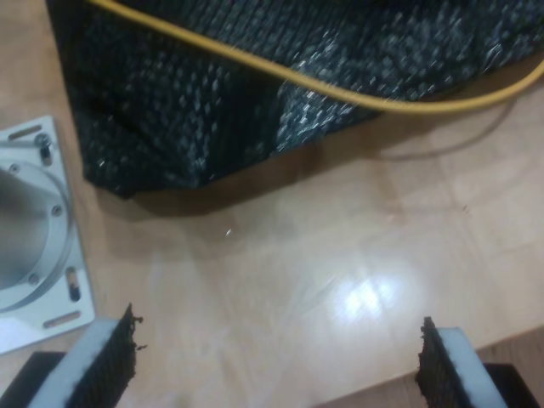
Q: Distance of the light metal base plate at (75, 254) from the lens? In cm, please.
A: Looks like 42.7 centimeters.
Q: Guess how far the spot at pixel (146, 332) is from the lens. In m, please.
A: The depth is 0.412 meters.
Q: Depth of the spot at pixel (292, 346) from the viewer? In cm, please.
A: I'd say 40.6 centimeters.
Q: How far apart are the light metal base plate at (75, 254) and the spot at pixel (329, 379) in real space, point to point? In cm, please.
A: Roughly 22.7 centimeters in a straight line.
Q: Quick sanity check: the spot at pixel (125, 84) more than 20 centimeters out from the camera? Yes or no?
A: Yes
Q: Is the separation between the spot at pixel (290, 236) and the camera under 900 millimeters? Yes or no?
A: Yes
